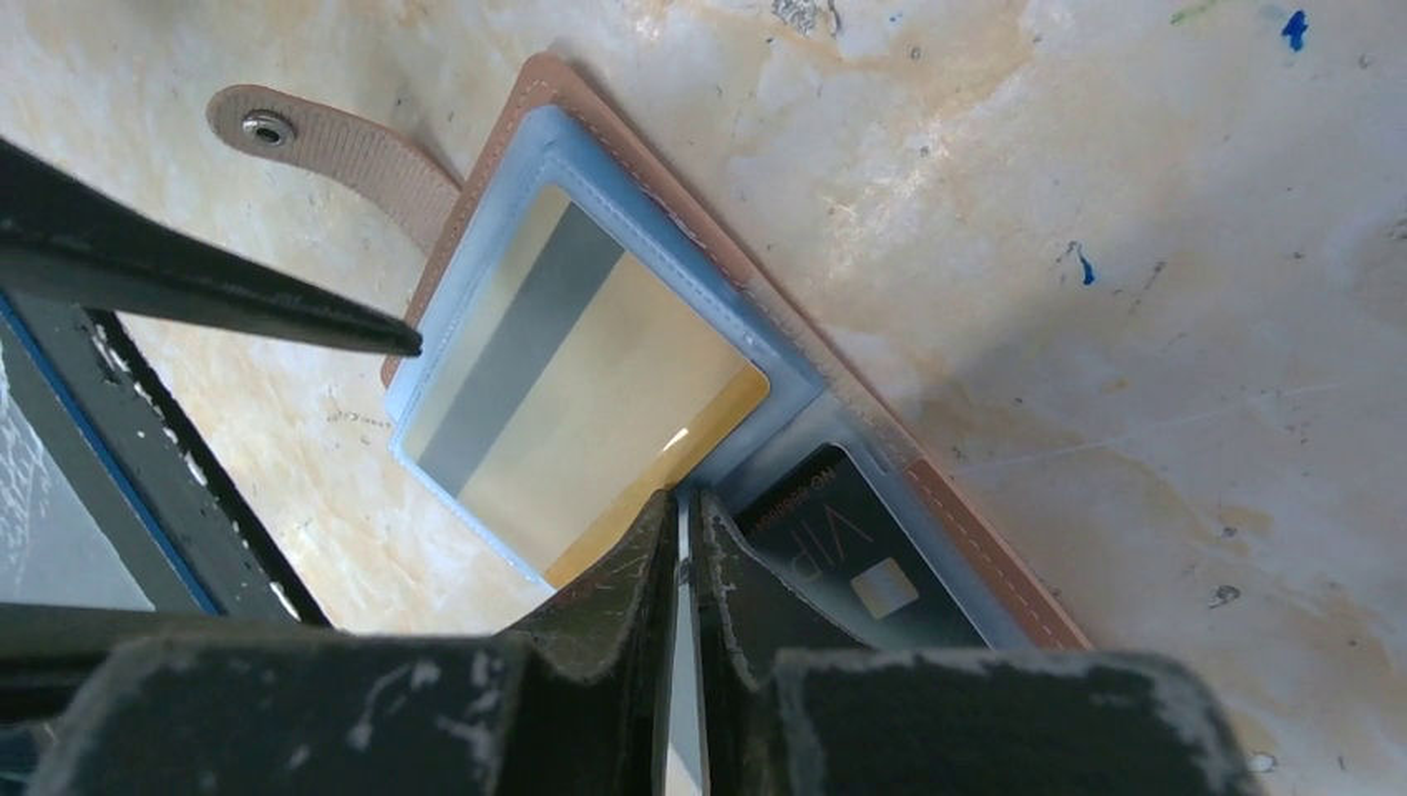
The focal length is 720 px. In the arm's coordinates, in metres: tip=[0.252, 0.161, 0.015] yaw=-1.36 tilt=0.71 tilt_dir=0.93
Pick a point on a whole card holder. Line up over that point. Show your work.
Whole card holder: at (628, 372)
Going straight down, the gripper lands at: (697, 492)
Error right in the picture ≈ -0.010 m
Error up in the picture ≈ 0.029 m
Picture right, in the arm's axes = (cos(yaw), sin(yaw)) = (cos(-1.36), sin(-1.36)) = (0.209, -0.978)
Picture up, in the arm's axes = (-sin(yaw), cos(yaw)) = (0.978, 0.209)
Move = error right × picture right + error up × picture up = -0.010 × (0.209, -0.978) + 0.029 × (0.978, 0.209) = (0.026, 0.016) m
Goal = tip + move = (0.252, 0.161) + (0.026, 0.016) = (0.278, 0.177) m
Distance to move = √(0.026² + 0.016²) = 0.031 m
Lined up before the move (within 0.02 m)? 0.031 ≥ 0.02, so no
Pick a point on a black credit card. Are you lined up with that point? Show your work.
Black credit card: at (818, 526)
Going straight down, the gripper lands at: (697, 492)
Error right in the picture ≈ 0.030 m
Error up in the picture ≈ 0.005 m, after correcting for the viewing angle (in raw pixels, the point is below the landing spot)
Picture right, in the arm's axes = (cos(yaw), sin(yaw)) = (cos(-1.36), sin(-1.36)) = (0.209, -0.978)
Picture up, in the arm's axes = (-sin(yaw), cos(yaw)) = (0.978, 0.209)
Move = error right × picture right + error up × picture up = 0.030 × (0.209, -0.978) + 0.005 × (0.978, 0.209) = (0.011, -0.028) m
Goal = tip + move = (0.252, 0.161) + (0.011, -0.028) = (0.263, 0.133) m
Distance to move = √(0.011² + (-0.028)²) = 0.030 m
Lined up (within 0.02 m)? 0.030 ≥ 0.02, so no
